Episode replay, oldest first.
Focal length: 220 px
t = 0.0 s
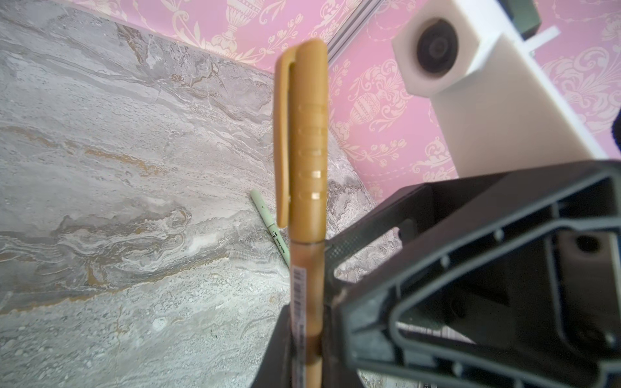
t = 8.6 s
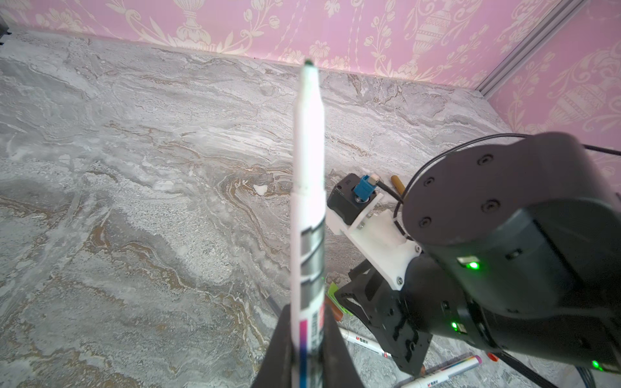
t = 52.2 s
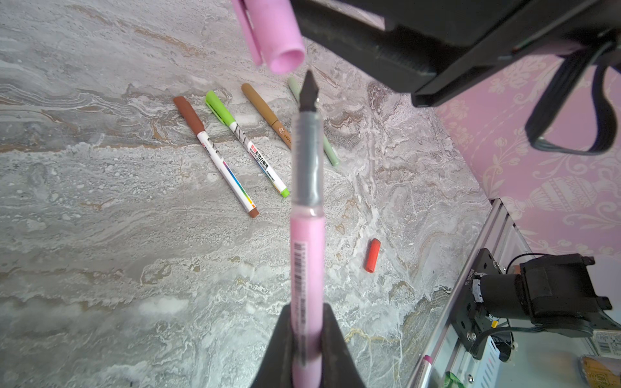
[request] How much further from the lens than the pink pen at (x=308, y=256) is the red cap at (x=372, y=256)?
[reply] 22 cm
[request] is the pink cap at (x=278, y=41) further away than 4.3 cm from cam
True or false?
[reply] True
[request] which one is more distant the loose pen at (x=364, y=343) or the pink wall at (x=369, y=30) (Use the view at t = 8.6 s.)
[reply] The pink wall
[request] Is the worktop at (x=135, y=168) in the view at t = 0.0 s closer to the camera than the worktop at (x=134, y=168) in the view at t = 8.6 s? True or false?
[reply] True
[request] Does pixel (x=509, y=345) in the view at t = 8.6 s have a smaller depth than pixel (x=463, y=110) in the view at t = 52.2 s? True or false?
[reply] True
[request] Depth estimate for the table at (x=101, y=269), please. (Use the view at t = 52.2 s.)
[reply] 16 cm
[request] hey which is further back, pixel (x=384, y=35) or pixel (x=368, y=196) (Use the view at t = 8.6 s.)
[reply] Pixel (x=384, y=35)
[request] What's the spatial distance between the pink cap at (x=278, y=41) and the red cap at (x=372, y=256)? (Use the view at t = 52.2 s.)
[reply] 27 cm
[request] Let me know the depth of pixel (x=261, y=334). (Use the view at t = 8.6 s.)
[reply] 24 cm
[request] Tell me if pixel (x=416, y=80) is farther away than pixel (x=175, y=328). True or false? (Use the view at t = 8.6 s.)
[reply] True
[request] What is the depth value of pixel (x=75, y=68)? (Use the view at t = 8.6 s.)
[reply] 35 cm
